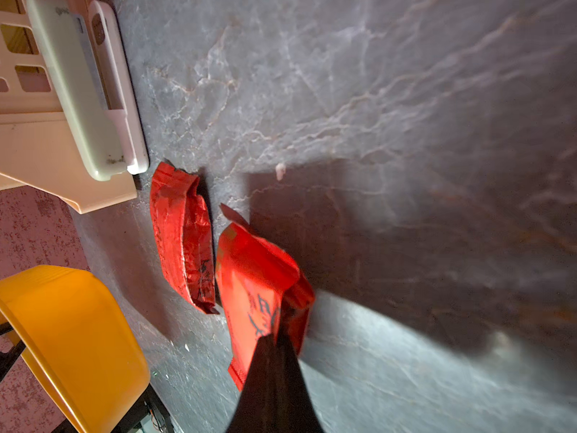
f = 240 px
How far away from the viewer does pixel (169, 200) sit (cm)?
14.7 centimetres
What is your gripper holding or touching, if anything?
It seems to be a red packet
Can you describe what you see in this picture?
Two small red packets lie on a grey marbled surface, with a dark gripper tip at one of them, a yellow object nearby and pale plastic items in the corner.
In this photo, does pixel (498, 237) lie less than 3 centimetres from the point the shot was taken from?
no
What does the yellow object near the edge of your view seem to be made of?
Plastic, by the look of it
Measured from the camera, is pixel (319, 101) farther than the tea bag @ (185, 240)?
no
